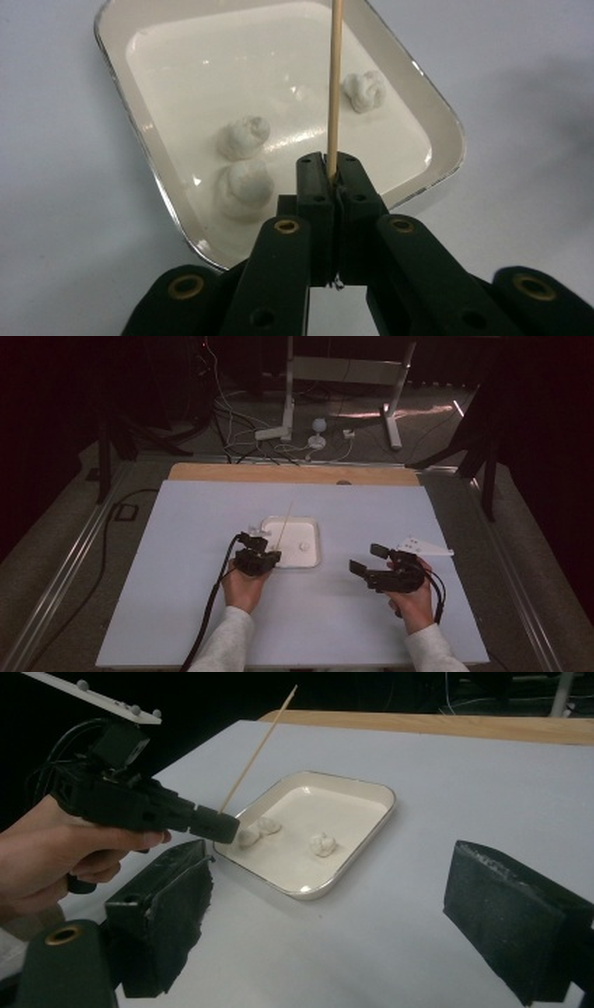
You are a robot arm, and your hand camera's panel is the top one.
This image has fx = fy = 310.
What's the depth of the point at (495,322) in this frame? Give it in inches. 1.8 inches
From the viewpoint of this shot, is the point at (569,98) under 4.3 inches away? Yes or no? no
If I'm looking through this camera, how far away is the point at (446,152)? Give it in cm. 16.6 centimeters
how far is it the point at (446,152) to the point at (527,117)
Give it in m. 0.093 meters
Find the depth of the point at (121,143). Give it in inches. 5.2 inches
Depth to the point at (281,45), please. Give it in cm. 17.8 centimeters
